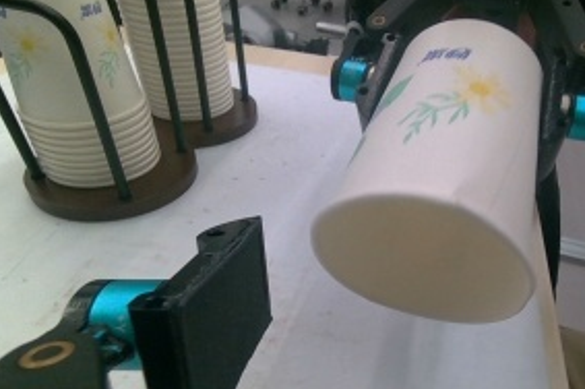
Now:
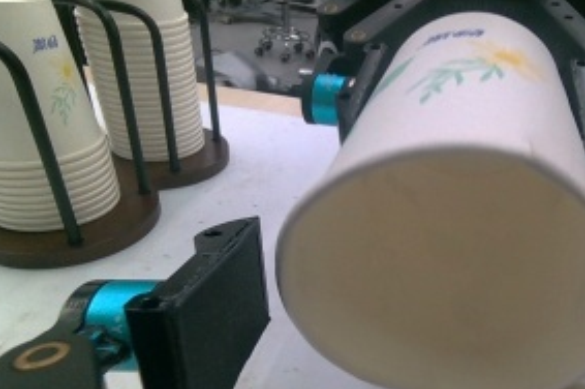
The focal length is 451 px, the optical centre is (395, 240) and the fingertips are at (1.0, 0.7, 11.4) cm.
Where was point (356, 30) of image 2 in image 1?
[378, 14]
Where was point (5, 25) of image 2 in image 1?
out of view
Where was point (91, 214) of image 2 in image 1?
[138, 171]
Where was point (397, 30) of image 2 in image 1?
[413, 15]
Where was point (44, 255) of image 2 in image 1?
[99, 209]
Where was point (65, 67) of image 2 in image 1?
[108, 31]
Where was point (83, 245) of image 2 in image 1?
[132, 200]
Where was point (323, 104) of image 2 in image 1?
[347, 85]
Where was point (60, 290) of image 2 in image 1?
[116, 241]
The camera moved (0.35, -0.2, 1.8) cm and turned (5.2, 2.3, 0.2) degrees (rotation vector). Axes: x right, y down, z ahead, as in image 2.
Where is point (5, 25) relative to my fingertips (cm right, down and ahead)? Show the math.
Same point in image 1: out of view, so can't triangulate
Depth by eye ≈ 21.8 cm
Right of the camera ≈ -19.0 cm
Down from the camera ≈ -10.5 cm
Offset = (right, down, depth) - fingertips = (-19.0, -10.5, 21.8) - (1.0, 0.7, 11.4) = (-20.0, -11.2, 10.4) cm
Between the fingers? no
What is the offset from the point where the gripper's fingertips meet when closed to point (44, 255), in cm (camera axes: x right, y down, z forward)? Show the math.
Same point in image 1: (99, 209)
Lens distortion: small
With the camera's turn undone = (99, 209) rotated by (-5.2, -2.3, -0.2) degrees = (73, 251)
Parallax in x = 73 - 44 = 29 px
Pixels from centre = 73 - 395 = -322 px
Depth = (focal length · move right - pixels from centre · move ahead) / parallax = (451 · 0.35 - (-322) · 1.8) / 29 = (157.85 - (-579.6)) / 29 = 737.45 / 29 = 25.4 cm
Right of the camera ≈ -20.0 cm
Down from the camera ≈ 0.9 cm
Offset = (right, down, depth) - fingertips = (-20.0, 0.9, 25.4) - (1.0, 0.7, 11.4) = (-21.0, 0.2, 14.0) cm
Between the fingers? no
